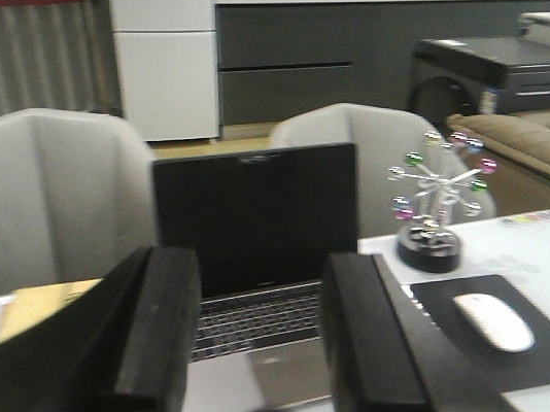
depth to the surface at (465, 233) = 92.7 centimetres
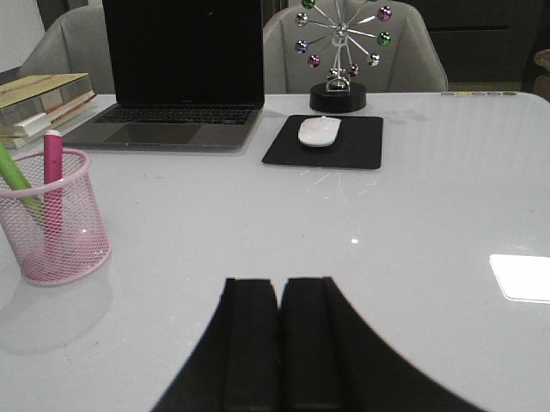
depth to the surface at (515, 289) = 35.5 centimetres
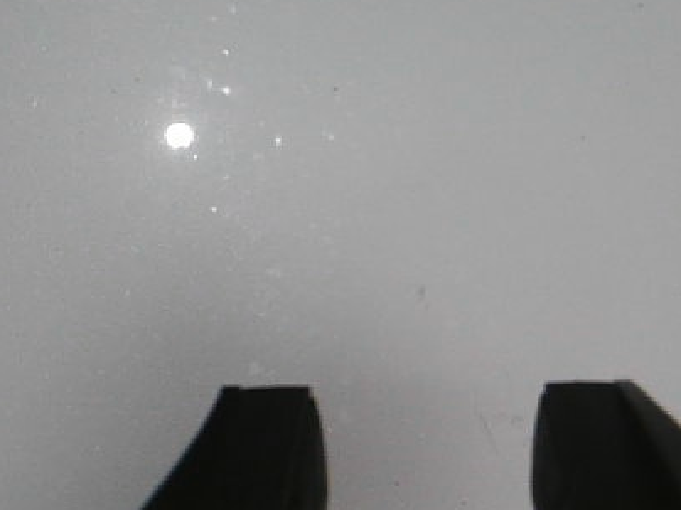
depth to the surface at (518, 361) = 32.4 centimetres
